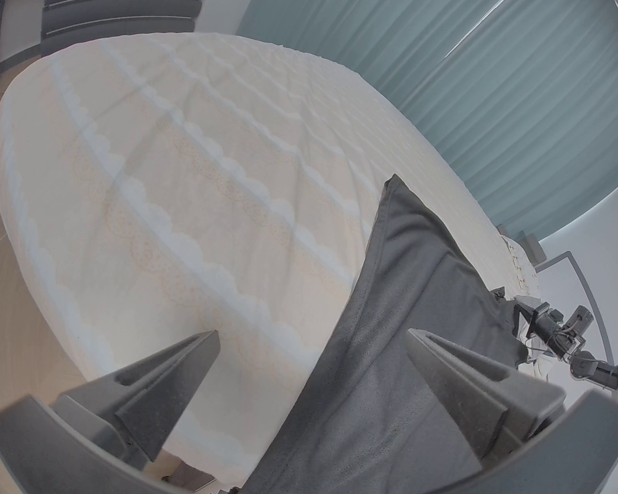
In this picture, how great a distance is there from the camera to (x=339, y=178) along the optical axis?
9.45 inches

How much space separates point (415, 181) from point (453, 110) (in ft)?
4.130

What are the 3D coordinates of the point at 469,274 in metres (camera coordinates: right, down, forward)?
(0.319, 0.059, 0.340)

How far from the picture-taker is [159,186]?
0.119 metres

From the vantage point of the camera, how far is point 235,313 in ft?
0.381

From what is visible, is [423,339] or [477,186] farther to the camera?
[477,186]

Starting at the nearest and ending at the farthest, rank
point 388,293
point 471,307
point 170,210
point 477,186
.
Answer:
1. point 170,210
2. point 388,293
3. point 471,307
4. point 477,186

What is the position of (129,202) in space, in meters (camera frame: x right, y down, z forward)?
(-0.117, -0.028, 0.103)

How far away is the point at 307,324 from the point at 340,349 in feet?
0.102

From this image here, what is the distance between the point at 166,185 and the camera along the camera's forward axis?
0.402 feet

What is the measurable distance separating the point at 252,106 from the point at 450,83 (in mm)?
1544

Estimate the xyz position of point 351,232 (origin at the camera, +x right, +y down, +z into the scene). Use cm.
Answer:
(4.4, -1.5, 20.7)

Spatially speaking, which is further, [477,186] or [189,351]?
[477,186]

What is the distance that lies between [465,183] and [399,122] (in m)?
1.007

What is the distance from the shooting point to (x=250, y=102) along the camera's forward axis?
22.3 cm

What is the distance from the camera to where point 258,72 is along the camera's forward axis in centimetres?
27.8

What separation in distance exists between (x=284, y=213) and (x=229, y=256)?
0.062m

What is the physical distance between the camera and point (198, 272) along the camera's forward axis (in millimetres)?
114

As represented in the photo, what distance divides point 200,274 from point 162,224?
41 millimetres

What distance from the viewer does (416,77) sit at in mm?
1018

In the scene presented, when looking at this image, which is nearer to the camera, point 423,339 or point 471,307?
point 423,339

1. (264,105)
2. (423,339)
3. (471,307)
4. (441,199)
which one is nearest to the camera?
(423,339)

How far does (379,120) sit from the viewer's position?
1.754 ft
